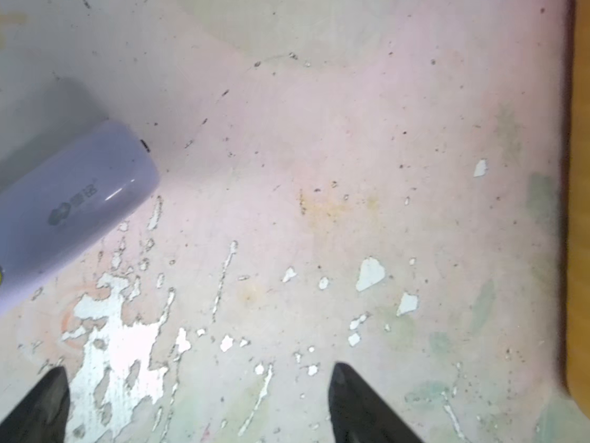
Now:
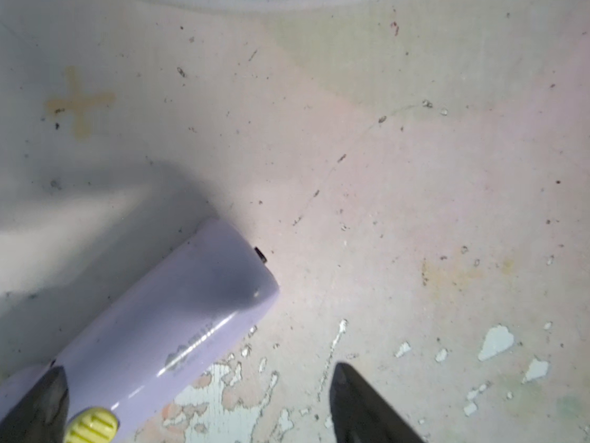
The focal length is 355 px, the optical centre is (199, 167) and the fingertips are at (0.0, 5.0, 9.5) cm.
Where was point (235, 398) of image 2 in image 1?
[134, 313]
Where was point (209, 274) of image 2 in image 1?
[97, 154]
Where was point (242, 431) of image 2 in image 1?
[141, 349]
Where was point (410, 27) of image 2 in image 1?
out of view
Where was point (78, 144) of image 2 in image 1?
out of view
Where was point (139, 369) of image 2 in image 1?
[23, 223]
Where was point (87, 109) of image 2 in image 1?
[1, 24]
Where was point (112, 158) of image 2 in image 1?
[22, 70]
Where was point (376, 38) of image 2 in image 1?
out of view
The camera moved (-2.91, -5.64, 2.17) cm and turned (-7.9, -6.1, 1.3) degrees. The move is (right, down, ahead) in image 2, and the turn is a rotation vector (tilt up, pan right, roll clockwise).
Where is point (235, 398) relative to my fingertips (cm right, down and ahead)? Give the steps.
Same point in image 1: (134, 313)
Lens distortion: small
Corrected for the turn = (134, 313) rotated by (7.9, 6.1, -1.3) degrees = (177, 258)
Disparity in y = 258 - 398 = -140 px
Pixels from centre = 258 - 167 = 91 px
Depth = (focal length · move down - pixels from centre · move ahead) / disparity = (355 · (-5.64) - 91 · 2.17) / (-140) = (-2002.2 - 197.47) / (-140) = -2199.67 / (-140) = 15.7 cm
Right of the camera ≈ 1.6 cm
Down from the camera ≈ 9.5 cm
From the fingertips = (right, down, depth) - fingertips = (1.6, 9.5, 15.7) - (0.0, 5.0, 9.5) = (1.6, 4.5, 6.2) cm
Between the fingers? no
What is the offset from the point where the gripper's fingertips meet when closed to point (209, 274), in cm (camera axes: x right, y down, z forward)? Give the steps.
Same point in image 1: (97, 154)
Lens distortion: small
Corrected for the turn = (97, 154) rotated by (7.9, 6.1, -1.3) degrees = (135, 107)
Disparity in y = 107 - 274 = -167 px
Pixels from centre = 107 - 167 = -60 px
Depth = (focal length · move down - pixels from centre · move ahead) / disparity = (355 · (-5.64) - (-60) · 2.17) / (-167) = (-2002.2 - (-130.2)) / (-167) = -1872 / (-167) = 11.2 cm
Right of the camera ≈ 0.3 cm
Down from the camera ≈ 3.1 cm
From the fingertips = (right, down, depth) - fingertips = (0.3, 3.1, 11.2) - (0.0, 5.0, 9.5) = (0.3, -1.9, 1.7) cm
Between the fingers? no
